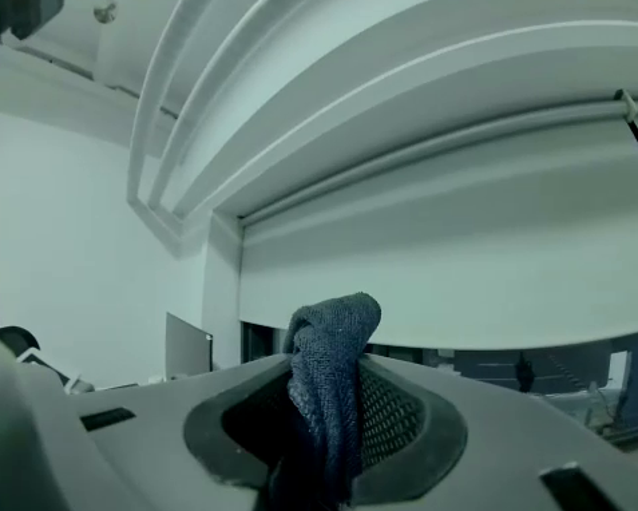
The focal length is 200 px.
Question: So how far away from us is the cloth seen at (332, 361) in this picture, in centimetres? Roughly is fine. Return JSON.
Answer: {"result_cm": 9}

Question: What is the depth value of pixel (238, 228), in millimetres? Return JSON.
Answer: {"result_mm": 1211}

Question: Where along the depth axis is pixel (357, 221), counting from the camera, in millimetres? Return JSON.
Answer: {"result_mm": 692}

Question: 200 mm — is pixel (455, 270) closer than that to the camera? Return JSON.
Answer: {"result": false}

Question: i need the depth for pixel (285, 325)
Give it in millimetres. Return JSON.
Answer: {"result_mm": 848}

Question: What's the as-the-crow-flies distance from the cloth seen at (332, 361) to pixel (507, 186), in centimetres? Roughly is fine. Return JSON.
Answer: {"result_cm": 62}

